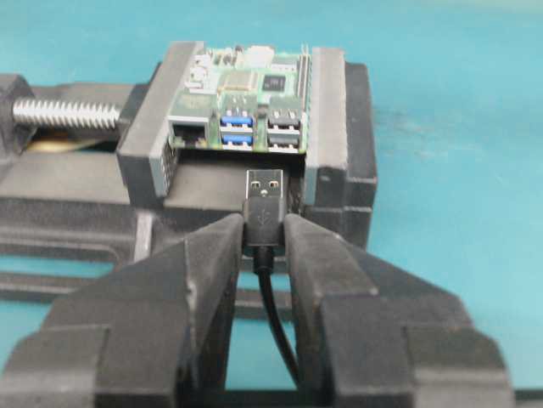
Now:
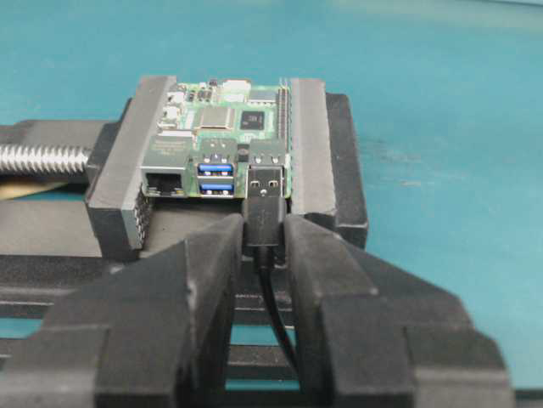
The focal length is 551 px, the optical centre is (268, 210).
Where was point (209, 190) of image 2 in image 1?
[230, 141]
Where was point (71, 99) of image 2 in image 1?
[104, 67]
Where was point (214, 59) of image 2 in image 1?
[241, 33]
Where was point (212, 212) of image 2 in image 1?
[232, 167]
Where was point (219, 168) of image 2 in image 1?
[240, 121]
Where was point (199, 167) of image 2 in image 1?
[222, 120]
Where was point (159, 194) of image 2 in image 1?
[185, 144]
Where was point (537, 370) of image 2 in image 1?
[533, 324]
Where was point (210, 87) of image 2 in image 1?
[236, 52]
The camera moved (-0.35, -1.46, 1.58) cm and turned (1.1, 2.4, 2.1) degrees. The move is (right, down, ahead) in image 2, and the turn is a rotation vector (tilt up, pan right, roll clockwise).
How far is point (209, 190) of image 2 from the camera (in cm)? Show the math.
Same point in image 1: (230, 141)
Lens distortion: small
With the camera's turn undone = (230, 141) rotated by (-1.1, -2.4, -2.1) degrees = (205, 153)
Parallax in y = 153 − 190 = -37 px
Pixels from centre = 153 − 210 = -57 px
Depth = (focal length × move down − pixels from centre × move ahead) / parallax = (551 × (-1.46) − (-57) × 1.58) / (-37) = (-804.46 − (-90.06)) / (-37) = -714.4 / (-37) = 19.3 cm
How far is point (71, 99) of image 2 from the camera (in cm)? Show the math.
Same point in image 1: (104, 67)
Lens distortion: small
With the camera's turn undone = (104, 67) rotated by (-1.1, -2.4, -2.1) degrees = (74, 83)
Parallax in y = 83 − 99 = -16 px
Pixels from centre = 83 − 210 = -127 px
Depth = (focal length × move down − pixels from centre × move ahead) / parallax = (551 × (-1.46) − (-127) × 1.58) / (-16) = (-804.46 − (-200.66)) / (-16) = -603.8 / (-16) = 37.7 cm
